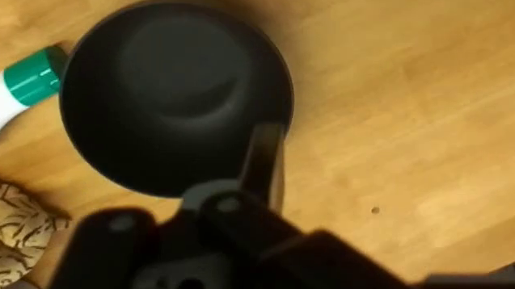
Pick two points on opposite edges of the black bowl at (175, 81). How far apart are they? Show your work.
Physical size ≈ 16.0 cm
Opposite edges: (97, 170), (243, 22)
Size in pixels = √((243 − 97)² + (170 − 22)²) = 208 px
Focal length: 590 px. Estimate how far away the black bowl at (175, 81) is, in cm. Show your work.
Distance from the camera = focal length × physical size ÷ size in pixels = 590 × 16.0 ÷ 208 = 45.4 cm
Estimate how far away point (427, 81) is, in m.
0.547
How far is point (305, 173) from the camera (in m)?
0.570
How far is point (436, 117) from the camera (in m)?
0.567
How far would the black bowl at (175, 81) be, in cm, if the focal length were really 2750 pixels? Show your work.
Distance from the camera = focal length × physical size ÷ size in pixels = 2750 × 16.0 ÷ 208 = 211.5 cm
